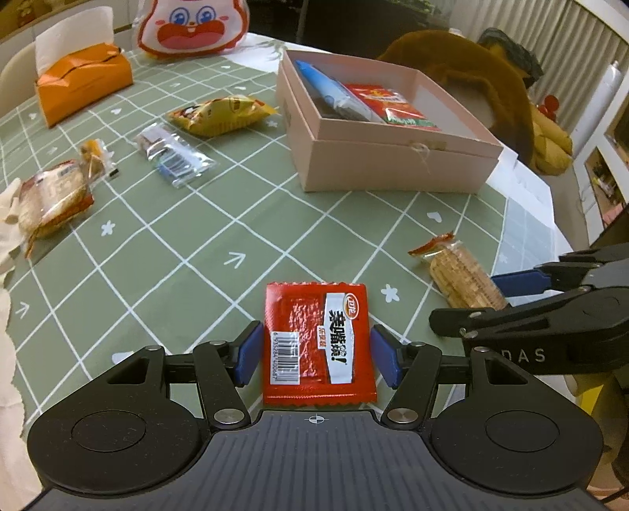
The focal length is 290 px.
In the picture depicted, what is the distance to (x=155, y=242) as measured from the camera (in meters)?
0.189

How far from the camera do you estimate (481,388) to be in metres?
0.065

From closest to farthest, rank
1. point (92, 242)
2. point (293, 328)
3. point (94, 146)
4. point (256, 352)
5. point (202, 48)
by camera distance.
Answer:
point (256, 352) < point (293, 328) < point (92, 242) < point (94, 146) < point (202, 48)

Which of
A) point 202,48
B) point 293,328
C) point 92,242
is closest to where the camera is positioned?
point 293,328

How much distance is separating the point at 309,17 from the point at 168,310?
2478 millimetres

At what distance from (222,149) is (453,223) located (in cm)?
22.8

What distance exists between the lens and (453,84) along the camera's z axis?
0.602m

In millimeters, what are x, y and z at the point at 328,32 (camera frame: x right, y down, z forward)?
(99, -1731, 1756)

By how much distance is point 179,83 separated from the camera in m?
0.339

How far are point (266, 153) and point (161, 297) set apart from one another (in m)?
0.166

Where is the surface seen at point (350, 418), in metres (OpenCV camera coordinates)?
(0.008, 0.037, 0.061)

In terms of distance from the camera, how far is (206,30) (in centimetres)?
37.5

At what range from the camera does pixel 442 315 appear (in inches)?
6.77

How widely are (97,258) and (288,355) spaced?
0.513 ft

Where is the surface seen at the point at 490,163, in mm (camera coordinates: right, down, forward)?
(179, -99, 251)

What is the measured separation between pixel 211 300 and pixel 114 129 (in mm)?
260

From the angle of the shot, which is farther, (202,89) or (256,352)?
(202,89)

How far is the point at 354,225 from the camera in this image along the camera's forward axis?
0.742 ft

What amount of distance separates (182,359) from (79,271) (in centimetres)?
14.9

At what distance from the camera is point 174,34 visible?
352 millimetres

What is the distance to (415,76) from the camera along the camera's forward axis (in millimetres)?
344

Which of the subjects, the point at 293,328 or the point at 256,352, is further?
the point at 293,328
